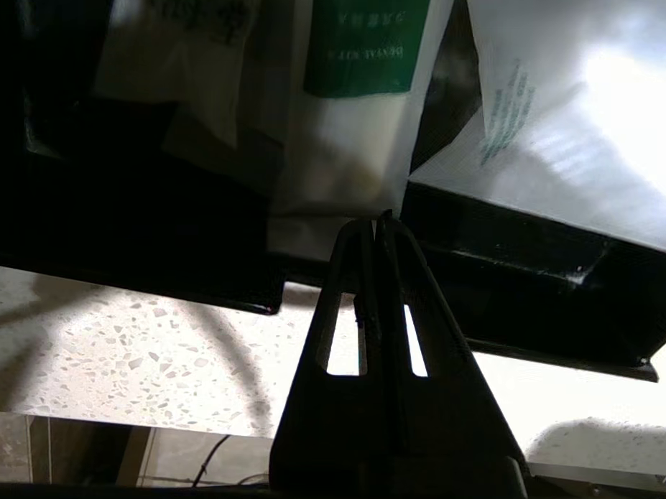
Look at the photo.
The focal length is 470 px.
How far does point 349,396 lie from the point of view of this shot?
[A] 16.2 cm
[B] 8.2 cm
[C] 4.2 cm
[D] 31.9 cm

B

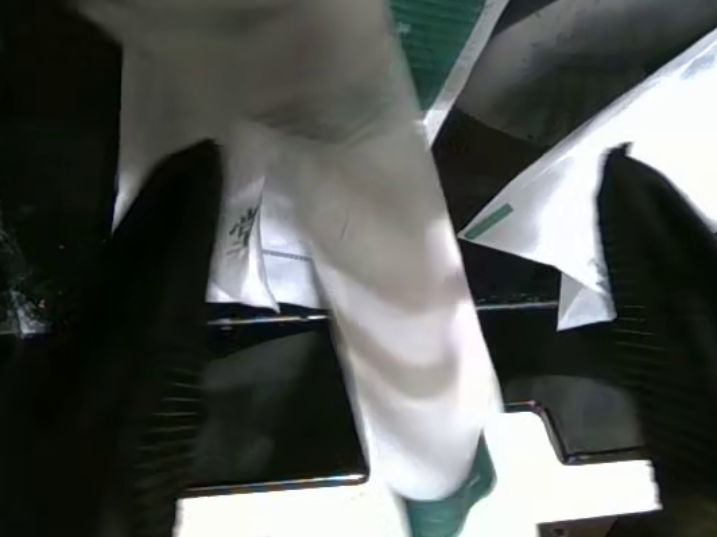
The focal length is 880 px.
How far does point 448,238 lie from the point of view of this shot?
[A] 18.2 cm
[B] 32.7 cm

A

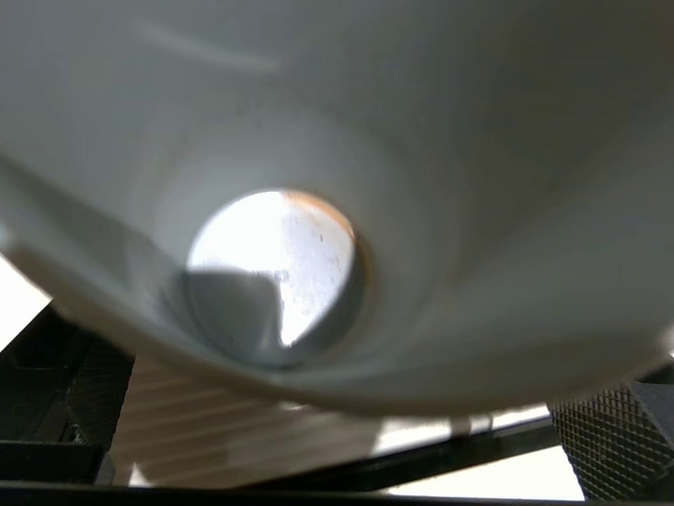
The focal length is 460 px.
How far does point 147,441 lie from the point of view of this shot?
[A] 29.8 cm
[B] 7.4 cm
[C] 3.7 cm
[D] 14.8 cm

D

